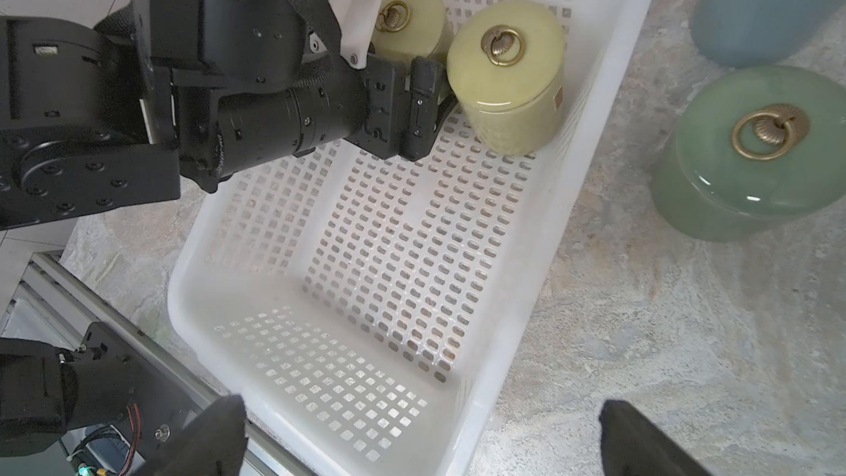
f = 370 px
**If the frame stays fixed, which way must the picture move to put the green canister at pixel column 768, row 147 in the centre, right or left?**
Left

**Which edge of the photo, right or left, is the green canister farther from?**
Left

